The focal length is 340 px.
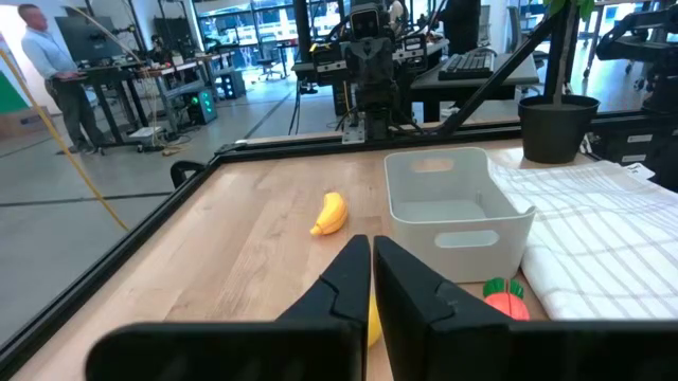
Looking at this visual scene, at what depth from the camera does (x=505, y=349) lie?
1.47 inches

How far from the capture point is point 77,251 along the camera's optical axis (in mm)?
2020

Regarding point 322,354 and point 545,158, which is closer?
point 322,354

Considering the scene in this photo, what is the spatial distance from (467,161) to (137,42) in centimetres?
432.5

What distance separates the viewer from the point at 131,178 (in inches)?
118.27

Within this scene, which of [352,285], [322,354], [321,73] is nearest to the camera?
[322,354]

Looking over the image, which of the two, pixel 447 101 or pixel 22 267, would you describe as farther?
pixel 22 267

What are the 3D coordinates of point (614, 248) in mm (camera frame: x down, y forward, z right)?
(55, 347, 280)

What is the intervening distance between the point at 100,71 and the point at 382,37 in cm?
402.3

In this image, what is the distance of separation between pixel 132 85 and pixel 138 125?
44.8 centimetres

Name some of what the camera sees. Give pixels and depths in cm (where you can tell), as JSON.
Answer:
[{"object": "carrot", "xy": [507, 300], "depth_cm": 27.8}, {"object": "tupperware", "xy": [456, 216]}, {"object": "banana", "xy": [329, 213], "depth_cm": 46.5}]

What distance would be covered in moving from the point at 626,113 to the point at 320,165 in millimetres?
666

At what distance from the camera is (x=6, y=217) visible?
101.13 inches

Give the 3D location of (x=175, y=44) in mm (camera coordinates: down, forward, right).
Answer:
(-1773, 4038, -1974)

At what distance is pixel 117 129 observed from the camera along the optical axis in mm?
3739

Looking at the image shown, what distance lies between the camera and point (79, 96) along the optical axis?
11.583 feet

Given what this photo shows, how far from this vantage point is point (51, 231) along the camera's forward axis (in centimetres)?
228.9

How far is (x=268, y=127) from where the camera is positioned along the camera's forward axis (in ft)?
12.177
